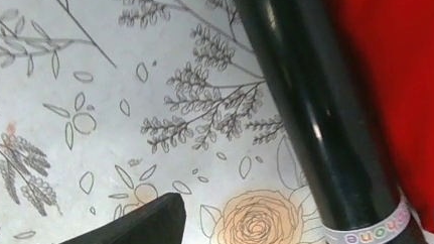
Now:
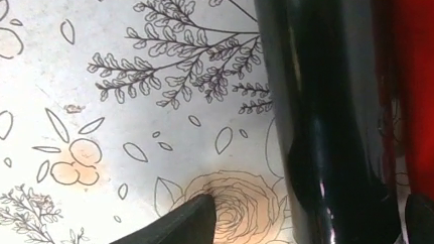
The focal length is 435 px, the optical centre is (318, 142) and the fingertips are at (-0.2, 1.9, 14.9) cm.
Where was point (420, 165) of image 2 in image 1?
[397, 154]
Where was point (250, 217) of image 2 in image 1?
[276, 226]
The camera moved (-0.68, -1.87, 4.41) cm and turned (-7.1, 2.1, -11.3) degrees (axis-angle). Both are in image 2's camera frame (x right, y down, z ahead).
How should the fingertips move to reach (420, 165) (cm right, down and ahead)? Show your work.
In image 1: (397, 154)
Lens distortion: small
With the camera's turn undone = (397, 154) rotated by (7.1, -2.1, 11.3) degrees = (382, 114)
Parallax in y = 114 - 165 = -51 px
Pixels from centre = 114 - 142 = -28 px
Depth = (focal length · move down - pixels from centre · move ahead) / parallax = (435 · (-1.87) - (-28) · 4.41) / (-51) = (-813.45 - (-123.48)) / (-51) = -689.97 / (-51) = 13.5 cm
Right of the camera = (x - centre x) · depth / focal length = (420 - 318) · 13.5 / 435 = 3.2 cm
Down from the camera = (y - centre y) · depth / focal length = (165 - 142) · 13.5 / 435 = 0.7 cm
From the fingertips = (right, down, depth) - fingertips = (3.2, 0.7, 13.5) - (-0.2, 1.9, 14.9) = (3.4, -1.2, -1.4) cm
Between the fingers? no
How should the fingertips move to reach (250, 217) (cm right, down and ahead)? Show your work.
In image 1: (276, 226)
Lens distortion: small
With the camera's turn undone = (276, 226) rotated by (7.1, -2.1, 11.3) degrees = (250, 160)
Parallax in y = 160 - 217 = -57 px
Pixels from centre = 160 - 142 = 18 px
Depth = (focal length · move down - pixels from centre · move ahead) / parallax = (435 · (-1.87) - 18 · 4.41) / (-57) = (-813.45 - 79.38) / (-57) = -892.83 / (-57) = 15.7 cm
Right of the camera = (x - centre x) · depth / focal length = (250 - 318) · 15.7 / 435 = -2.5 cm
Down from the camera = (y - centre y) · depth / focal length = (217 - 142) · 15.7 / 435 = 2.7 cm
From the fingertips = (right, down, depth) - fingertips = (-2.5, 2.7, 15.7) - (-0.2, 1.9, 14.9) = (-2.3, 0.8, 0.8) cm
Between the fingers? maybe
